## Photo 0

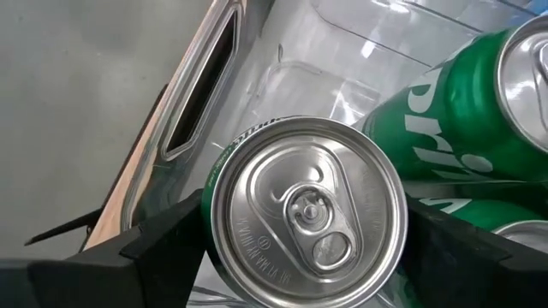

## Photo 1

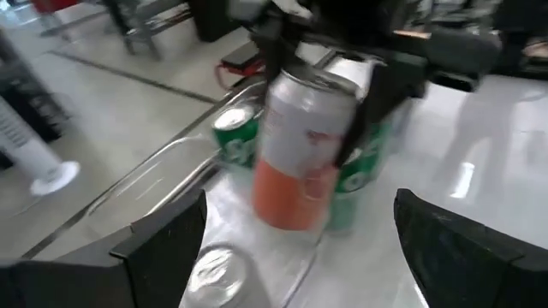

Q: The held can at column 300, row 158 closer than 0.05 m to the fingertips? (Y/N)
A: N.
